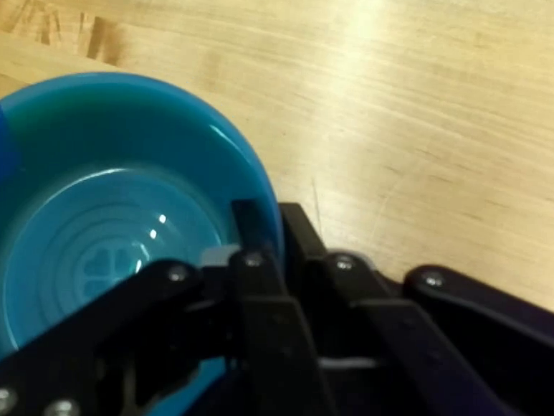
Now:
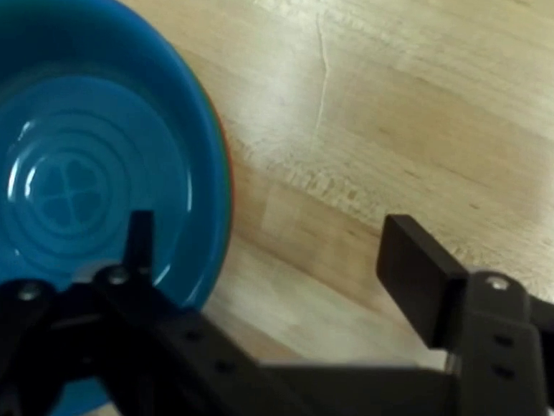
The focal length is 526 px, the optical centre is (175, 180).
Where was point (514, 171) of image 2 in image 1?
hidden
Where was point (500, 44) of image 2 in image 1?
[465, 250]
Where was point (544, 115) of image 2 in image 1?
hidden
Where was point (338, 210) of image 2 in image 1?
hidden
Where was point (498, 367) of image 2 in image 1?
on the gripper
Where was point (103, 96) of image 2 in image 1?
hidden
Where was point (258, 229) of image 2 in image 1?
hidden
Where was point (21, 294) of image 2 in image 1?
on the gripper
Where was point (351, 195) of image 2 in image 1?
hidden
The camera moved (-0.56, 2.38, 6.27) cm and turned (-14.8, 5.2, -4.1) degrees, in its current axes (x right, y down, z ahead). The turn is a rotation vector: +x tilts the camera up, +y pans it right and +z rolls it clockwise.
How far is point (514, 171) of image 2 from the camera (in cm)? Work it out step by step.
Match in image 1: hidden, so can't triangulate
Depth ≈ 18.0 cm
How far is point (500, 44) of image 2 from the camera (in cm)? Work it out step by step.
Match in image 1: (465, 250)
Lens distortion: small
Without the rotation = (465, 250) rotated by (14.8, -5.2, 4.1) degrees = (403, 131)
Parallax in x = 403 − 500 = -97 px
Pixels from centre = 403 − 175 = 228 px
Depth = (focal length × move right − pixels from centre × move ahead) ÷ parallax = (526 × (-0.56) − 228 × 6.27) ÷ (-97) = (-294.56 − 1429.56) ÷ (-97) = -1724.12 ÷ (-97) = 17.8 cm
